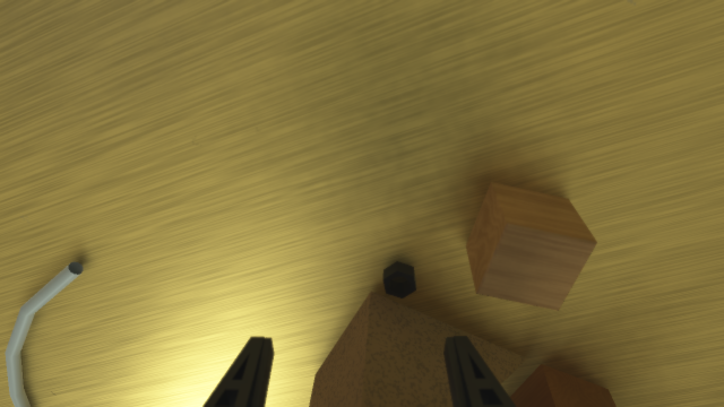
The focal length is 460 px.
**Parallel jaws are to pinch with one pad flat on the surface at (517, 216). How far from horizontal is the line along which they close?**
0°.

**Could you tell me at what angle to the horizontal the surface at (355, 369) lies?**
90°.

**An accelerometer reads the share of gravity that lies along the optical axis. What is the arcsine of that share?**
60°.

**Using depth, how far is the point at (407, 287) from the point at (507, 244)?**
56 millimeters.

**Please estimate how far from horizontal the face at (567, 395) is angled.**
90°.

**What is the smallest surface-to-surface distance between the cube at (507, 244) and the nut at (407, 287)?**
23 millimeters.

